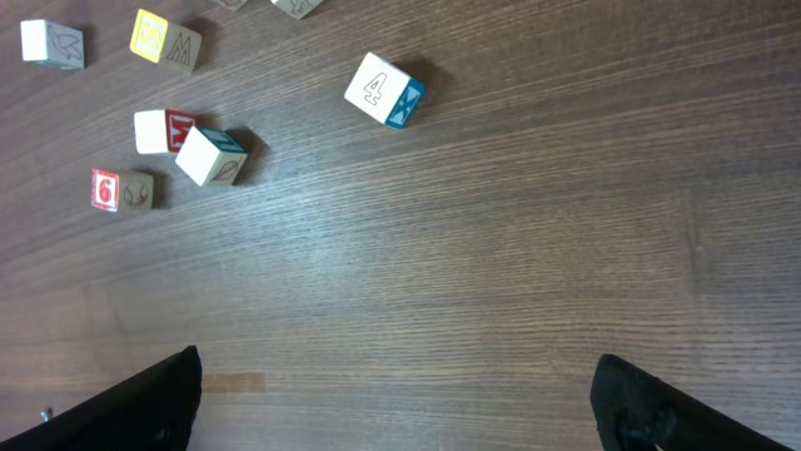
Question: Which would survive longer if the image were gradually cropped from the right: the block at (384, 92) or the cube at (213, 155)?
Answer: the cube

Question: If the cube at (213, 155) were reflected across the gripper in the camera view, which side of the gripper would it end up on, right or left?
Answer: right

